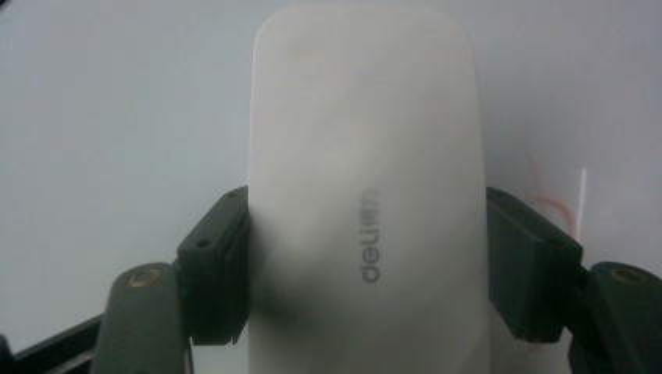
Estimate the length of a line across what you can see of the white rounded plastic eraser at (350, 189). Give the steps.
Actual span ≈ 6.0 cm
Edge pixels: (250, 189), (483, 189)
Apparent span = 483 - 250 = 233 px
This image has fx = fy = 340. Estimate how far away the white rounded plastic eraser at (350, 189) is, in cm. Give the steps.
Depth = focal length · actual span / apparent span = 340 · 6.0 / 233 = 8.8 cm
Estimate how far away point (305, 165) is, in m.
0.087
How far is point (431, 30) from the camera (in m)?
0.093
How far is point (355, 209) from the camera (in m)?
0.085
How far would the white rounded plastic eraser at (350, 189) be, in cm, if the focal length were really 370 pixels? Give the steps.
Depth = focal length · actual span / apparent span = 370 · 6.0 / 233 = 9.5 cm
